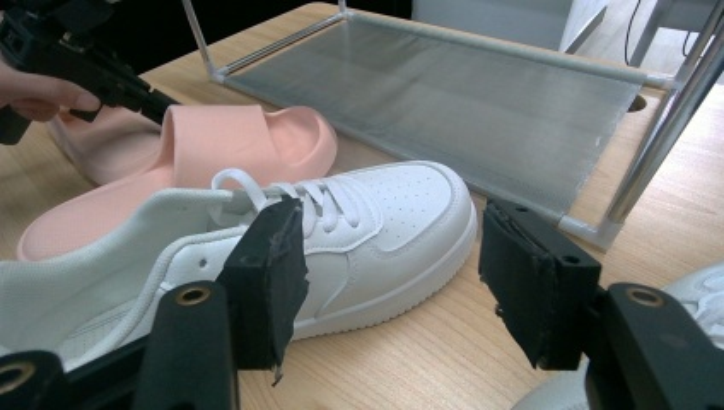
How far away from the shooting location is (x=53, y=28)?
273 millimetres

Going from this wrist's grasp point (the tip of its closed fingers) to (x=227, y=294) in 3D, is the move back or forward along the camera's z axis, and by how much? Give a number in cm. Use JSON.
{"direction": "back", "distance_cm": 4.1}

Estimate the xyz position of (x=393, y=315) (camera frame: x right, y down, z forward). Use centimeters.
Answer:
(2.0, 6.9, 23.2)

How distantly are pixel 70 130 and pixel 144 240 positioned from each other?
0.886 feet

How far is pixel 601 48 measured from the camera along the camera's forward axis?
5.984 feet

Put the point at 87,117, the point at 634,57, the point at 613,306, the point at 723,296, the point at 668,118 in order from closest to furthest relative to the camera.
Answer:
the point at 613,306, the point at 723,296, the point at 668,118, the point at 87,117, the point at 634,57

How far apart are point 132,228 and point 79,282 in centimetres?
4.8

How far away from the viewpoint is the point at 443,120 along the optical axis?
1.250 feet

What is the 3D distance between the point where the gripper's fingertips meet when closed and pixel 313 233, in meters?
0.088

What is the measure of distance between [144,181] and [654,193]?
414 millimetres

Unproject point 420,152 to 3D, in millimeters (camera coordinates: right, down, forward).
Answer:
(55, -48, 346)

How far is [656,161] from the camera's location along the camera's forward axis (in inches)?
8.04

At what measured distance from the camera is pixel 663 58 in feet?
5.547

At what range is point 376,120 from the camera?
39.1cm

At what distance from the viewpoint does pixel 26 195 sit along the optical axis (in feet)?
1.163

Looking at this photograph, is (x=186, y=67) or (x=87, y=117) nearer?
(x=87, y=117)

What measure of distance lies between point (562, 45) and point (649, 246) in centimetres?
168.9

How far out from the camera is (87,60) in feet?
0.956

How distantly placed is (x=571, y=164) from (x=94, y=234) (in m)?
0.383

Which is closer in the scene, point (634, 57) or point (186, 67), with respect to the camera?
point (186, 67)

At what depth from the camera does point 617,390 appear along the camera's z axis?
62 mm

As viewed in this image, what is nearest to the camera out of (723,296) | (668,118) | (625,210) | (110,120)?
(723,296)

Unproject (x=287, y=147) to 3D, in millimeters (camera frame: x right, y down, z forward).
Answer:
(-65, -50, 331)

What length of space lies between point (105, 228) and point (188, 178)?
7.6cm

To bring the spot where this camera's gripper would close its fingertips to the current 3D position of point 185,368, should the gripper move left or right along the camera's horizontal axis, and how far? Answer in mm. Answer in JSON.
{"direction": "left", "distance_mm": 34}

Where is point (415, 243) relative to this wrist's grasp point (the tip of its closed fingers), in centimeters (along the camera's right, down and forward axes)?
(2.2, 1.6, 10.2)
